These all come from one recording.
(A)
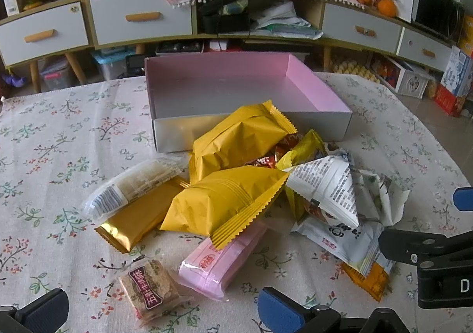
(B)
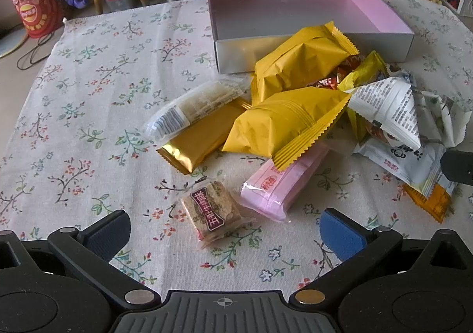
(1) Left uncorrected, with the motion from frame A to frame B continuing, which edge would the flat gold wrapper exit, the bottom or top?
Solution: top
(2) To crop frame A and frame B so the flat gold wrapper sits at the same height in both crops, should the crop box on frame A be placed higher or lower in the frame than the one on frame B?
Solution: lower
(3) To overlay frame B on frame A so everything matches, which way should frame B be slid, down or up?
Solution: down
